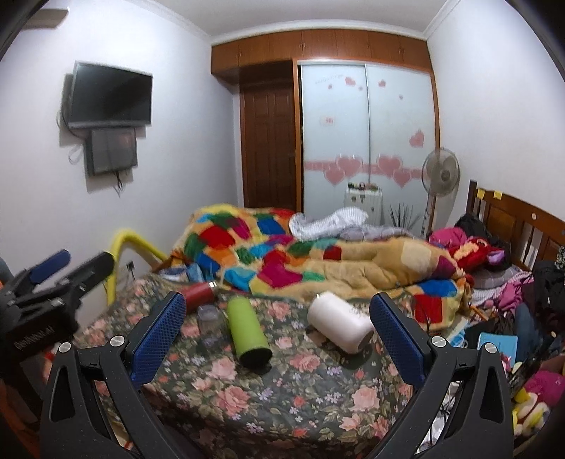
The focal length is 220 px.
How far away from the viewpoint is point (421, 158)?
179.3cm

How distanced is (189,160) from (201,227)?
1.267 metres

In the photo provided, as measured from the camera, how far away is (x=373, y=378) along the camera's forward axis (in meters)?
0.313

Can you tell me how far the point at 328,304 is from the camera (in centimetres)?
41.6

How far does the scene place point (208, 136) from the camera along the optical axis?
88.21 inches

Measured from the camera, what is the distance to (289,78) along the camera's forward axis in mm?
2341

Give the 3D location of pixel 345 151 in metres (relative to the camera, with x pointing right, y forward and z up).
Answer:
(0.715, 2.035, 0.831)

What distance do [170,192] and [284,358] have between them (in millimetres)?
1794

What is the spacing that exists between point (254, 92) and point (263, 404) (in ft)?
10.563

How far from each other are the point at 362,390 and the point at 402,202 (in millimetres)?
2155

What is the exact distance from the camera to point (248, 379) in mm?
342

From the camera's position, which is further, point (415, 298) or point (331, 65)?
point (331, 65)

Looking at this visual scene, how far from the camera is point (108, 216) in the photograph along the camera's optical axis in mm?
1140

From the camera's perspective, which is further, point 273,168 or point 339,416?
point 273,168

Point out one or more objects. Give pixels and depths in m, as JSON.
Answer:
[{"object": "green cup", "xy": [247, 334], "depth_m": 0.381}]

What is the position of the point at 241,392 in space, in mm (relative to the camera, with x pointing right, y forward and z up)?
(-61, 314, -284)

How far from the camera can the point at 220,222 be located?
42.35 inches

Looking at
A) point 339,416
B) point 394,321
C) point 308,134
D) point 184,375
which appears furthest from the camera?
point 308,134
